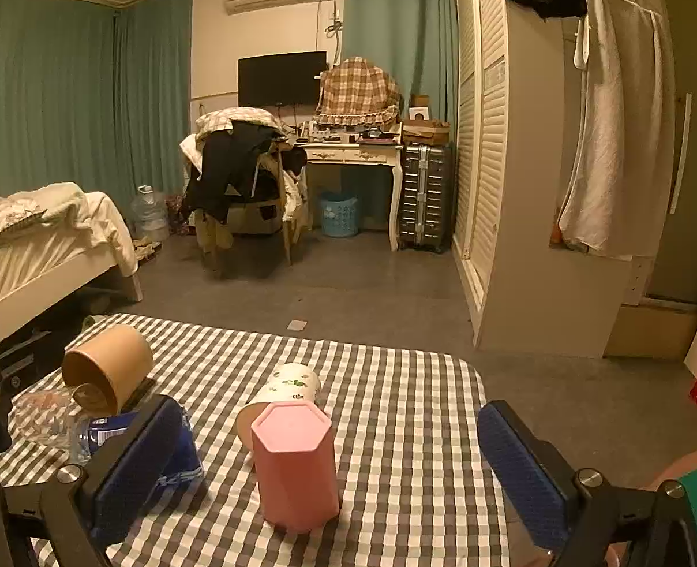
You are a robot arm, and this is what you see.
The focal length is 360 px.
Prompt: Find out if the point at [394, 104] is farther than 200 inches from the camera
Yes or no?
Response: No

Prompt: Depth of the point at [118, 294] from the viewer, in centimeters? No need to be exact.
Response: Roughly 165 centimeters.

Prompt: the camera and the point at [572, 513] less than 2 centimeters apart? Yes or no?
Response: No

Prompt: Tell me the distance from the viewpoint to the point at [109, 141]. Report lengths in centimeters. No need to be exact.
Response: Looks like 282 centimeters.

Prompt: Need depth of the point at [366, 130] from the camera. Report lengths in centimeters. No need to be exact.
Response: Roughly 235 centimeters.

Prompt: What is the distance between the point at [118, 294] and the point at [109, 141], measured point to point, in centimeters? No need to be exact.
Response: My estimate is 225 centimeters.

